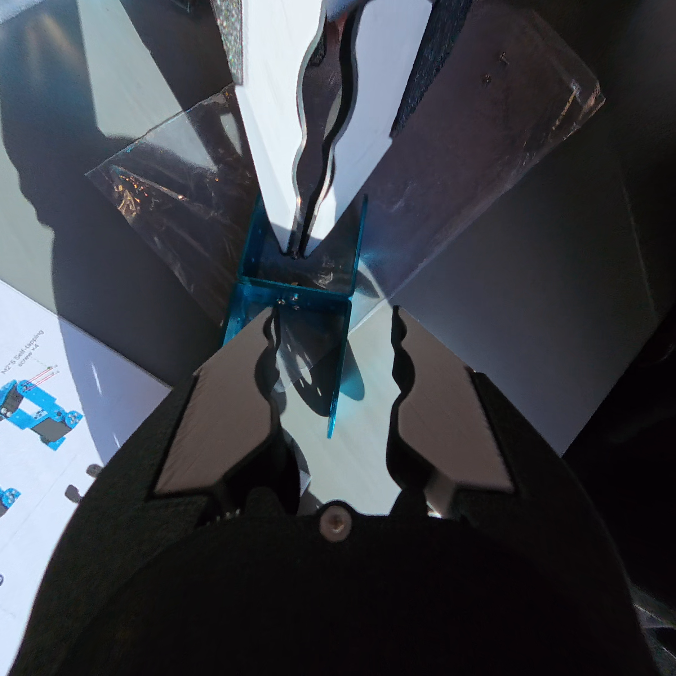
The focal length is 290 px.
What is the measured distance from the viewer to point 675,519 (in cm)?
16.4

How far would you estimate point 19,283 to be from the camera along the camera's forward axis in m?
0.157

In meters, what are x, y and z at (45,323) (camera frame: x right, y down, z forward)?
(-0.153, -0.008, 0.153)

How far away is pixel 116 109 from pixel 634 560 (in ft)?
1.464

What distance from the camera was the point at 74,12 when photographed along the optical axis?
0.198 meters

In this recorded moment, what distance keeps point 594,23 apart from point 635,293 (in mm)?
224

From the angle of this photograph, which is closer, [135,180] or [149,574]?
[149,574]

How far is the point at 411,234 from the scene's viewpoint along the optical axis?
0.175m

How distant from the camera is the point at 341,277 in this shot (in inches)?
6.57

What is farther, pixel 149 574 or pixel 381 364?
pixel 381 364

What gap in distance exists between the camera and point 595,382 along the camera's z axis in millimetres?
161

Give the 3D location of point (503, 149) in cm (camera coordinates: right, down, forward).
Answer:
(11.1, -12.7, 19.2)

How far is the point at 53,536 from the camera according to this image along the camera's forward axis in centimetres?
13.2

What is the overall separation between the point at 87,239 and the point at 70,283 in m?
0.027

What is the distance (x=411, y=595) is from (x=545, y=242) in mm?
204

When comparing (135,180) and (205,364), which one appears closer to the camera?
(205,364)

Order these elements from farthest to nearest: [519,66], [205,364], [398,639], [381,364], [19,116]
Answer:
[519,66], [19,116], [381,364], [205,364], [398,639]

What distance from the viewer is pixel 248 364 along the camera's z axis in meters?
0.095

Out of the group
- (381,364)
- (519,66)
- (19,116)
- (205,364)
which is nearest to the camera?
(205,364)

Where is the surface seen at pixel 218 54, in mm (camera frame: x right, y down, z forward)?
(-81, -194, 197)

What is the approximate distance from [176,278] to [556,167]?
0.820 ft

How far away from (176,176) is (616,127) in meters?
0.299

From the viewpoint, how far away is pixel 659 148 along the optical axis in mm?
198
